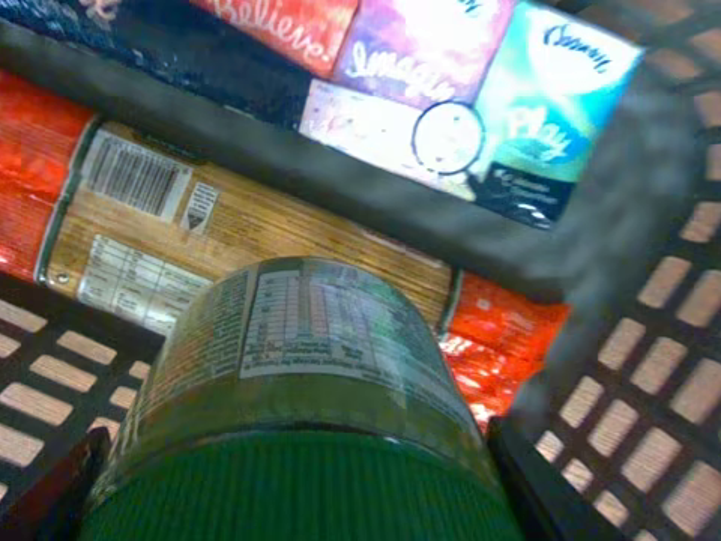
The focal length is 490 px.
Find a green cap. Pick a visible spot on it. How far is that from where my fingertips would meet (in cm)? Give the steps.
Where the fingertips would meet: pixel (303, 448), depth ≈ 9.5 cm
Green cap: pixel (271, 486), depth ≈ 5.6 cm
Forward = object depth − fingertip depth = 5.6 − 9.5 = -3.9 cm
Right of the fingertips ≈ -0.4 cm
Down from the fingertips ≈ -1.0 cm
Straight-line distance = √(forward² + right² + down²) = √((-3.9)² + (-0.4)² + (-1.0)²) = 4.0 cm
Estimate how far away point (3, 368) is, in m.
0.196
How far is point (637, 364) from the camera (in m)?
0.224
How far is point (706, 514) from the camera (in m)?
0.175
